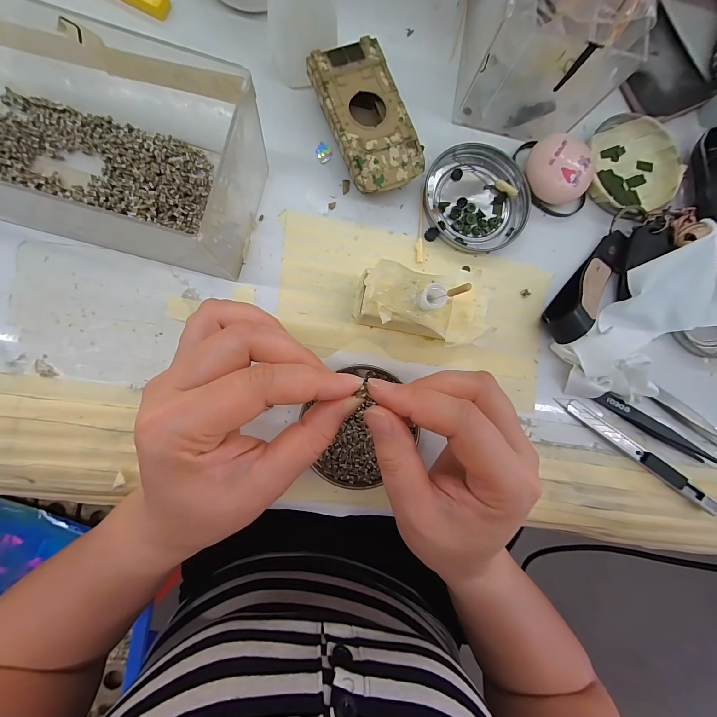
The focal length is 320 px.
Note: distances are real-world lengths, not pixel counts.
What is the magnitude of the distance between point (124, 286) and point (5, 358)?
81mm

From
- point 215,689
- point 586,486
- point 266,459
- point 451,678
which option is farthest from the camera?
point 586,486

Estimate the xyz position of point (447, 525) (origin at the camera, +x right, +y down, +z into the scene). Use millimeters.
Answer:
(41, 78, 147)

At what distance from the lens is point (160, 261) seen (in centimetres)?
20.9

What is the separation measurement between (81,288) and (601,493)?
0.383 metres

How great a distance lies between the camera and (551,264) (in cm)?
24.4

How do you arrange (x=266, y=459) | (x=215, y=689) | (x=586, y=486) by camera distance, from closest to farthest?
1. (x=266, y=459)
2. (x=215, y=689)
3. (x=586, y=486)

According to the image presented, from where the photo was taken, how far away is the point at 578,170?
22.4 cm

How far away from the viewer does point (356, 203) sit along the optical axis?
22.8 centimetres

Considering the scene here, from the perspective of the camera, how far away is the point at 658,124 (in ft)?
0.821

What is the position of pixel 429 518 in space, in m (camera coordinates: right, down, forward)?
(0.033, 0.075, 0.147)

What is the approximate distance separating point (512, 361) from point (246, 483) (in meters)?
0.197

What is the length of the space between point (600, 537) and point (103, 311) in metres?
0.391

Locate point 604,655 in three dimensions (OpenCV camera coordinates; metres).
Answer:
(1.068, 1.286, 1.372)

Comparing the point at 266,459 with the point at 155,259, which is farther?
the point at 155,259

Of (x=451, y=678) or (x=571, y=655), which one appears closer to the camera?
(x=451, y=678)

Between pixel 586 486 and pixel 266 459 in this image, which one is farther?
pixel 586 486

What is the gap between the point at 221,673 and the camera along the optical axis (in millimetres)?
169

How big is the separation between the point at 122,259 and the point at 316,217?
5.16 inches

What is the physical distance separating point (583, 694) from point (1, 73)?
1.907ft

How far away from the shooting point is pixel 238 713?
153 mm

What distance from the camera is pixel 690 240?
0.741ft

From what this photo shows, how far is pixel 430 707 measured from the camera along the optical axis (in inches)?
6.82
